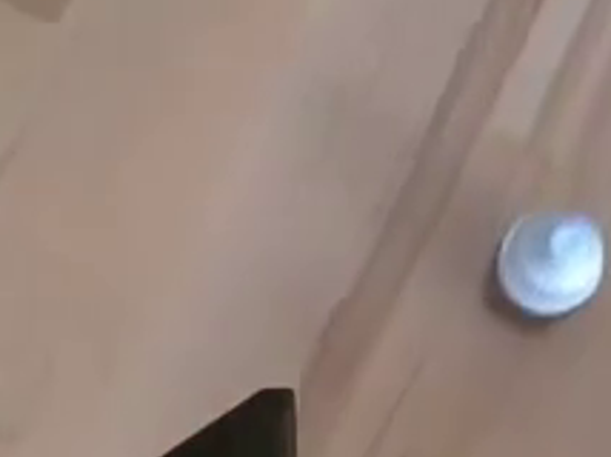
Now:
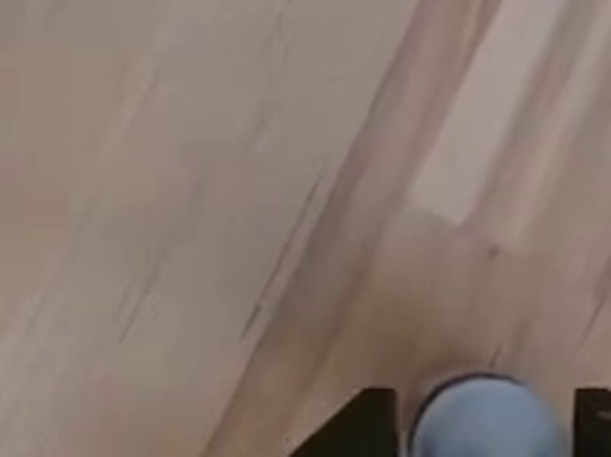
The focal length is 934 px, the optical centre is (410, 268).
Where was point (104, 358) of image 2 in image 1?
[276, 235]
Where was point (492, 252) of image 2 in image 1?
[545, 164]
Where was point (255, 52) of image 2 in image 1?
[379, 28]
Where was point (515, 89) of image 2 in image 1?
[559, 50]
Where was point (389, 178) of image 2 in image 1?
[473, 110]
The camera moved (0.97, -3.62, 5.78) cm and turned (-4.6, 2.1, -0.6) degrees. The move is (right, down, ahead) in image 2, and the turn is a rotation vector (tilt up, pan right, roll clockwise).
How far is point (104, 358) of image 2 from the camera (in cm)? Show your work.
In image 1: (276, 235)
Lens distortion: small
Without the rotation = (276, 235) rotated by (4.6, -2.1, 0.6) degrees = (241, 158)
Shift in y = 158 - 358 = -200 px
Pixels from centre = 158 - 268 = -110 px
Depth = (focal length × move down - pixels from centre × move ahead) / shift = (934 × (-3.62) - (-110) × 5.78) / (-200) = (-3381.08 - (-635.8)) / (-200) = -2745.28 / (-200) = 13.7 cm
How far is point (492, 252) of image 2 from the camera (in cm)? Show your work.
In image 1: (545, 164)
Lens distortion: small
Without the rotation = (545, 164) rotated by (4.6, -2.1, 0.6) degrees = (513, 89)
Shift in y = 89 - 252 = -163 px
Pixels from centre = 89 - 268 = -179 px
Depth = (focal length × move down - pixels from centre × move ahead) / shift = (934 × (-3.62) - (-179) × 5.78) / (-163) = (-3381.08 - (-1034.62)) / (-163) = -2346.46 / (-163) = 14.4 cm
